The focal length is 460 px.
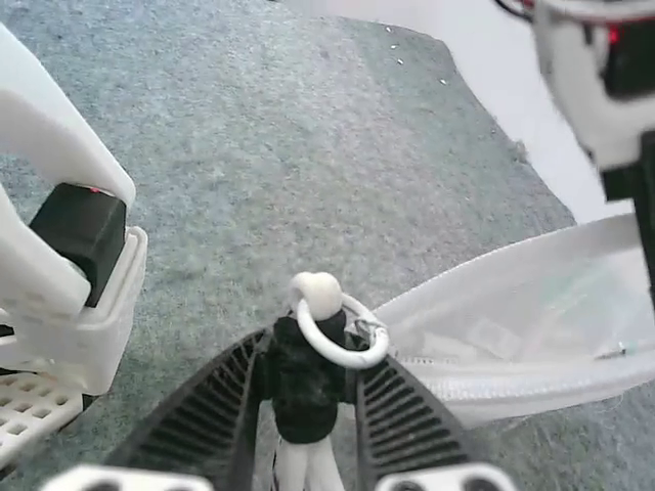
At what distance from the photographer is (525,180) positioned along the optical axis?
0.511 meters

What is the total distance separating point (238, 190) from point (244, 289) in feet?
0.283

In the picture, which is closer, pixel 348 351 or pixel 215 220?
pixel 348 351

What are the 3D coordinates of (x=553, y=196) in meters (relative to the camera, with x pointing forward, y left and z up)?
(0.514, -0.240, 0.055)

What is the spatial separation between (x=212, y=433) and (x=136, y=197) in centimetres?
26.0

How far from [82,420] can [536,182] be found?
48.0cm

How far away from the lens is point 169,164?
0.339 m

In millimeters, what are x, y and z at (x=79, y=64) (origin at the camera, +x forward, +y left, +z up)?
(362, 202, 142)

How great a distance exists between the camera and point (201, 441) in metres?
0.086

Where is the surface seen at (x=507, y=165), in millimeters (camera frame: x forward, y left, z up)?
(516, -190, 90)

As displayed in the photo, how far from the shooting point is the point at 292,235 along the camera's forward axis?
34.4 centimetres

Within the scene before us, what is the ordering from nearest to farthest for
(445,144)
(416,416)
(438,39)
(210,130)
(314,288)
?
1. (416,416)
2. (314,288)
3. (210,130)
4. (445,144)
5. (438,39)

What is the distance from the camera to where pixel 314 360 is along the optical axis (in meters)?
0.115

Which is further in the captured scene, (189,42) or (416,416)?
(189,42)

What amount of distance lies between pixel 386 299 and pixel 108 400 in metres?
0.188

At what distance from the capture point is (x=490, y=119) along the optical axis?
57.0cm

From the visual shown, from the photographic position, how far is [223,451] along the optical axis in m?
0.084

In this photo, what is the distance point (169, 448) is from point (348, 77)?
0.471 meters

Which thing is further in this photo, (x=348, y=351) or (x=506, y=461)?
(x=506, y=461)

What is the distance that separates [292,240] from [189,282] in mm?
82

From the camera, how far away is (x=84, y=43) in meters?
0.376

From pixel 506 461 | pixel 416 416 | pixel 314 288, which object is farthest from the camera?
pixel 506 461

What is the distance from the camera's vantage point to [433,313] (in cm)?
15.4
